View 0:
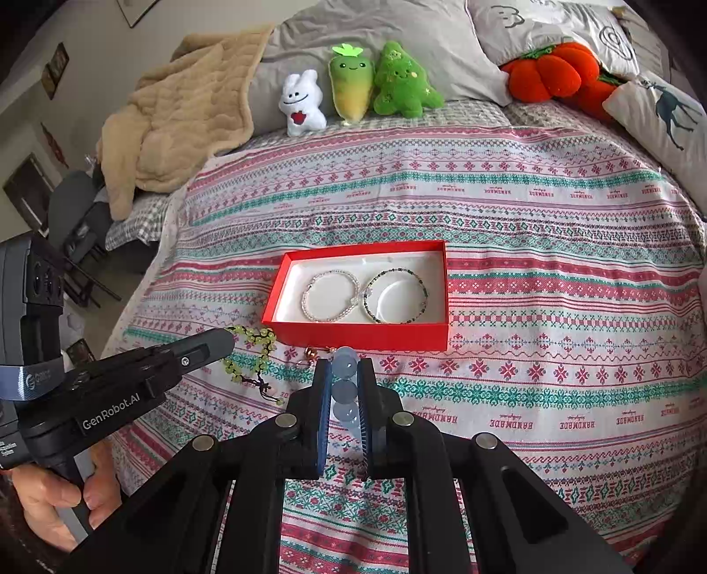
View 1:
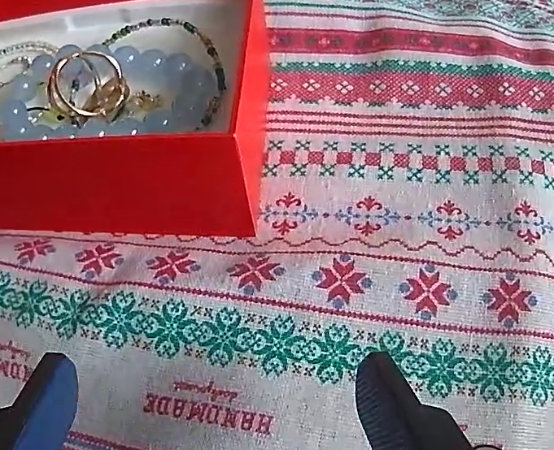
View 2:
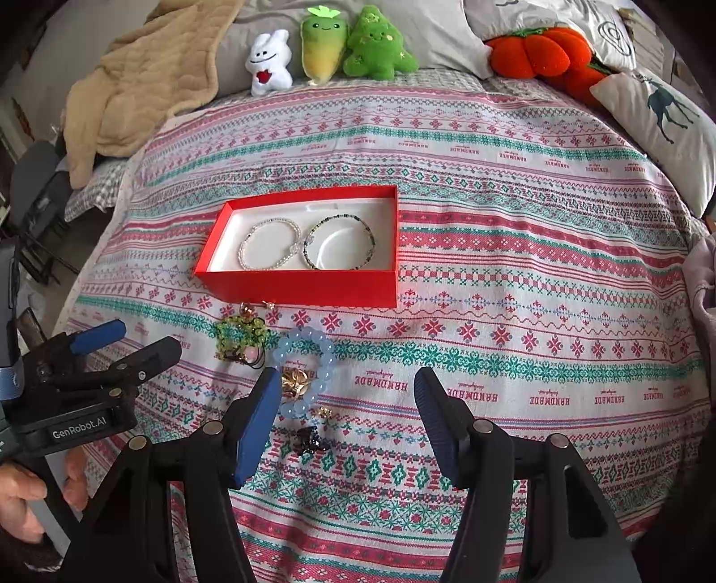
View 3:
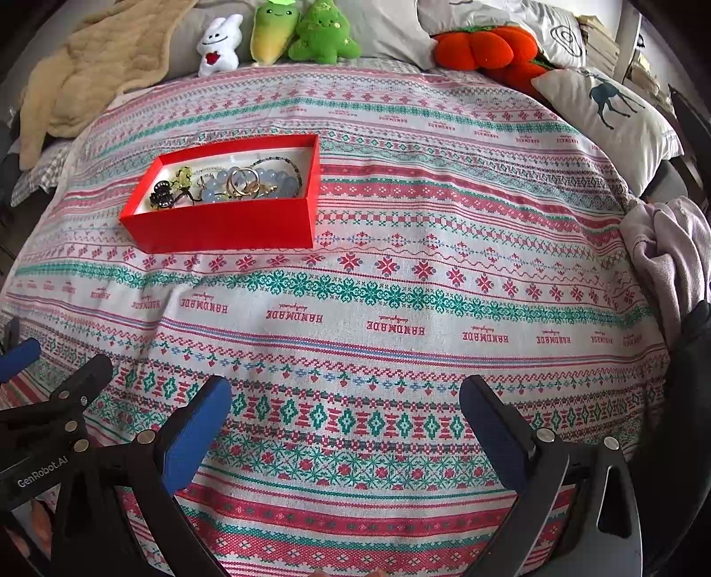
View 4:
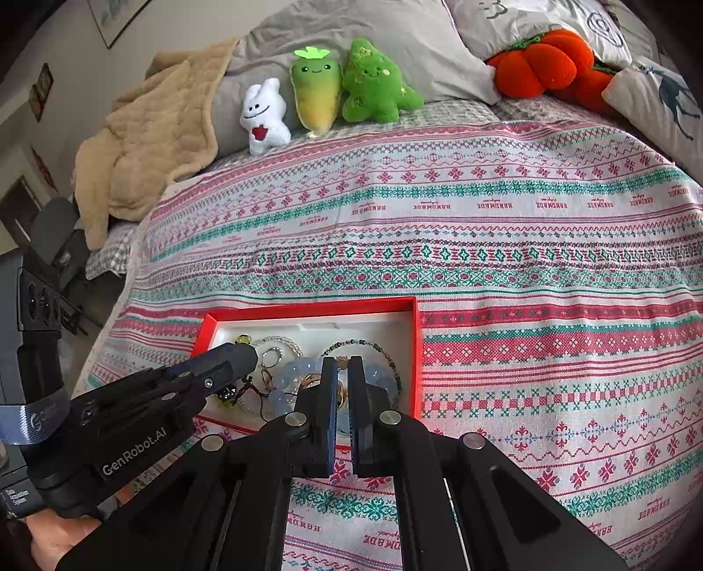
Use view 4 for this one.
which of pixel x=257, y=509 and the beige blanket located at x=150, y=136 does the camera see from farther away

The beige blanket located at x=150, y=136

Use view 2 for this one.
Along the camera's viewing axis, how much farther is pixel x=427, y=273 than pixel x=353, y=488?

83 mm

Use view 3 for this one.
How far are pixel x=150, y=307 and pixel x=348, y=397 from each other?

182 mm

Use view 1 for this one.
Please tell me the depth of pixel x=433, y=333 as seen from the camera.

154 mm

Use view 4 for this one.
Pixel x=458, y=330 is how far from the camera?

198 mm

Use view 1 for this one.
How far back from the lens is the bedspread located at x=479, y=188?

181 mm

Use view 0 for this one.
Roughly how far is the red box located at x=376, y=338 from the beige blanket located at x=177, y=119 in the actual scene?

1058 mm

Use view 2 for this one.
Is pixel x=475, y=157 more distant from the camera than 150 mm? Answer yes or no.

Yes

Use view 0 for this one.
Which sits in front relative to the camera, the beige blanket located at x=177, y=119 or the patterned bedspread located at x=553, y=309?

The patterned bedspread

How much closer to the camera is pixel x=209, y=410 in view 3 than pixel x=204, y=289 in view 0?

312 mm

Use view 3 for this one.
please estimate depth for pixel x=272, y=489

126 mm

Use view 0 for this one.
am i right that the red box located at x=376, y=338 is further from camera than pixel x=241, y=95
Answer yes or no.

No

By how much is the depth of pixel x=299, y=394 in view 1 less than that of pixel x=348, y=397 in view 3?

22 mm

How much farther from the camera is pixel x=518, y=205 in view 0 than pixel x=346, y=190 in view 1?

125 mm

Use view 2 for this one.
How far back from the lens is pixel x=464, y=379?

194 mm

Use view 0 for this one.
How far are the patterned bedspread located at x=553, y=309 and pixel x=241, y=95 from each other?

918 mm

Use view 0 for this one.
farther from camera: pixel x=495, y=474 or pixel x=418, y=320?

Pixel x=418, y=320

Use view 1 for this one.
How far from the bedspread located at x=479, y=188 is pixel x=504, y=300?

47 mm

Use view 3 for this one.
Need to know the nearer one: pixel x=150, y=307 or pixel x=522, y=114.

Pixel x=150, y=307

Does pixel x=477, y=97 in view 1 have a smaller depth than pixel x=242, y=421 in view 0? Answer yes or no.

Yes

